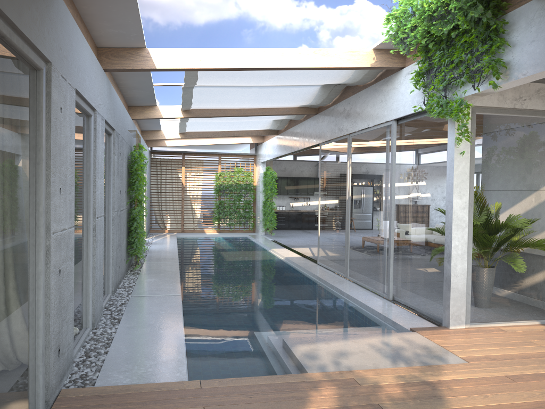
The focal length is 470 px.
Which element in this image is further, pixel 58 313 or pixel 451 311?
pixel 451 311

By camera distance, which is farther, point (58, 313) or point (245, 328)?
point (245, 328)

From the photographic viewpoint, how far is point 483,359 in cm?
457

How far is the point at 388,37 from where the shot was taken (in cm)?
595

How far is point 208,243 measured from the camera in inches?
600

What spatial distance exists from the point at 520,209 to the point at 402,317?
1999 mm

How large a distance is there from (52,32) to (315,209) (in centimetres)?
1815

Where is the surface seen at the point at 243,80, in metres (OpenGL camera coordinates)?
(-0.46, 1.95, -7.42)

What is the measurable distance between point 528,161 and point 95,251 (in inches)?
209

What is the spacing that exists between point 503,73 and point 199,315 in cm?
463

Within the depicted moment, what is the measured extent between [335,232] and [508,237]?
4131mm

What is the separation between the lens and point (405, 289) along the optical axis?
688cm

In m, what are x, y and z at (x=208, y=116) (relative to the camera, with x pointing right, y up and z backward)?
(-1.40, 1.94, -10.40)

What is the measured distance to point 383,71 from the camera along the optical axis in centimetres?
750

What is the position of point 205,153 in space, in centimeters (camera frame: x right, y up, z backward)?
(-262, 198, -1836)

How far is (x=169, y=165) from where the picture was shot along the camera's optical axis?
18.6m

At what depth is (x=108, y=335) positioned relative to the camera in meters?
5.14

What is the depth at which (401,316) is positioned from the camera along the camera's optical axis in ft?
20.6

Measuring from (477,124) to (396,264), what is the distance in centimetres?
246

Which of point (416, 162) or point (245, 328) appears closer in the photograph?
point (245, 328)

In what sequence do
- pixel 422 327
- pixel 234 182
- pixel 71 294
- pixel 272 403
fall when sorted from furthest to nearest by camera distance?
pixel 234 182, pixel 422 327, pixel 71 294, pixel 272 403

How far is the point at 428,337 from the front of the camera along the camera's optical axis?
17.2 ft

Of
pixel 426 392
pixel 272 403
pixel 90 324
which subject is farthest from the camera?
pixel 90 324
